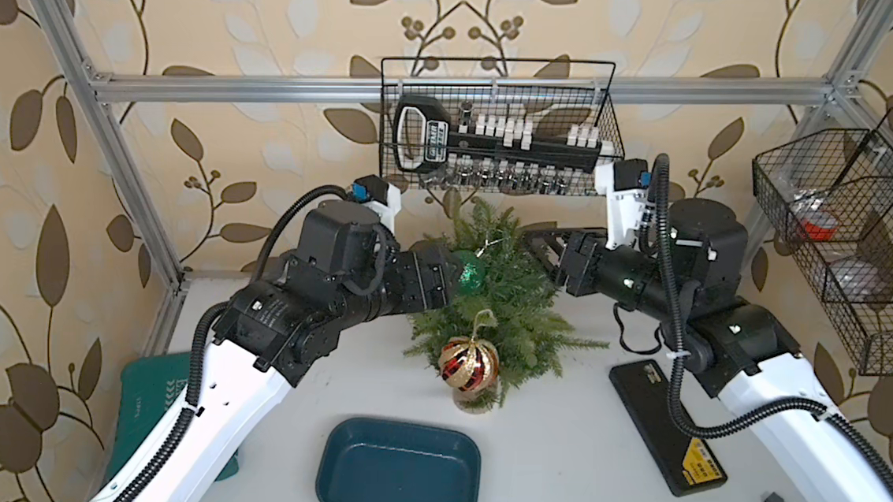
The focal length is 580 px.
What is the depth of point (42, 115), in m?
0.86
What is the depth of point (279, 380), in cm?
46.4
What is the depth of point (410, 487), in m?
0.93
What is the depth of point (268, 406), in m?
0.47
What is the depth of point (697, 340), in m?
0.52
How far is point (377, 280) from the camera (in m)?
0.53
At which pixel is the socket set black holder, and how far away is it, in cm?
(506, 142), 84.1 cm
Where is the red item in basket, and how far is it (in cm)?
(811, 230), 82.8 cm
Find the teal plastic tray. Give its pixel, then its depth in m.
(429, 483), 0.940 m
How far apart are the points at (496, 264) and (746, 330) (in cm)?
32.2
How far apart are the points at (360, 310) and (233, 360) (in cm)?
13.6
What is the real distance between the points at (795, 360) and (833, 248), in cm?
47.6
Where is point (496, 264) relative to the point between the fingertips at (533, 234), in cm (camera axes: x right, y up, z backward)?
-3.5, -2.8, -6.7
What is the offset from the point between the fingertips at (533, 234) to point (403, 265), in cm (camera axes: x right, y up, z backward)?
-15.5, -4.8, 9.6
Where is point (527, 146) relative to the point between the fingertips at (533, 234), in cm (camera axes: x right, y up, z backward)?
2.1, 15.3, -14.6
